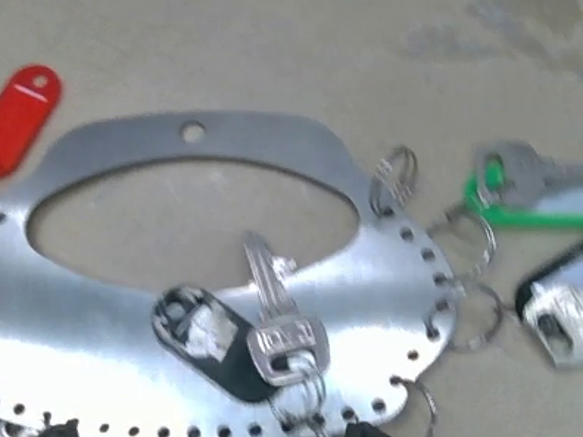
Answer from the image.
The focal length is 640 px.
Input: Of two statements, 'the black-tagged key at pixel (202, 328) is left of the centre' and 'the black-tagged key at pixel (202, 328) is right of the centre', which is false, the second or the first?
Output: The second
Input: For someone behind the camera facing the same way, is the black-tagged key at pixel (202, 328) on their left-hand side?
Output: Yes
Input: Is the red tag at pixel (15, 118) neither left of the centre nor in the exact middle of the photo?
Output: No
